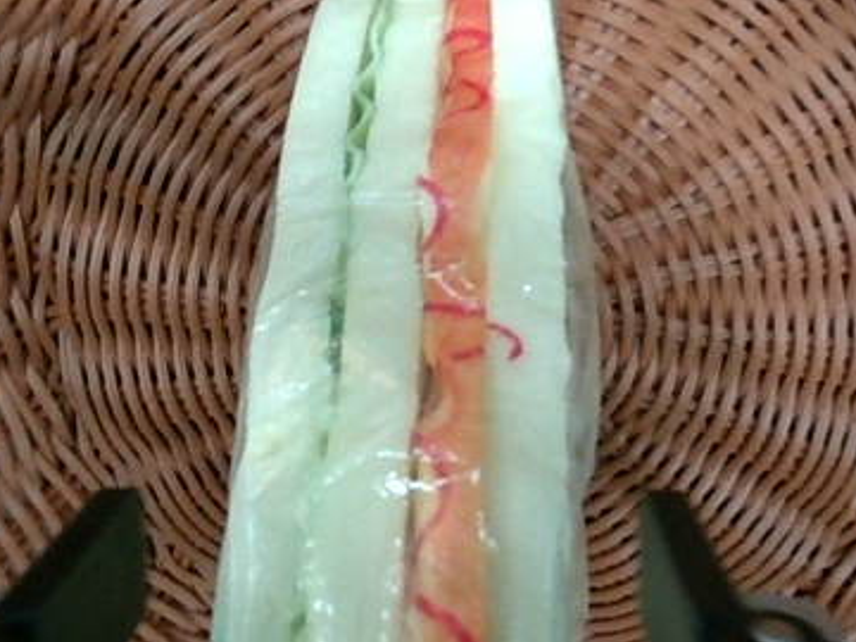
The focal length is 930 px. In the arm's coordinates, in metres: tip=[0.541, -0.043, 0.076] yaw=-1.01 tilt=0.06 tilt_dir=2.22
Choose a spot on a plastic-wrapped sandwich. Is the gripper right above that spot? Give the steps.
Plastic-wrapped sandwich: pixel (400, 602)
Spot straight below the gripper: (399, 512)
Error right in the image ~ 0.006 m
Error up in the image ~ 0.011 m (measured in the arm's xy plane; from this camera angle, the point appears below the landing spot)
Image right, in the arm's axes = (cos(yaw), sin(yaw)) = (cos(-1.01), sin(-1.01)) = (0.532, -0.847)
Image up, in the arm's axes = (-sin(yaw), cos(yaw)) = (0.847, 0.532)
Move = error right * image right + error up * image up = 0.006 * (0.532, -0.847) + 0.011 * (0.847, 0.532) = (0.013, 0.001) m
Goal = tip + move = (0.541, -0.043) + (0.013, 0.001) = (0.554, -0.042) m
Length of the move = sqrt(0.013**2 + 0.001**2) = 0.013 m
Lined up (within 0.02 m)? 0.013 < 0.02, so yes
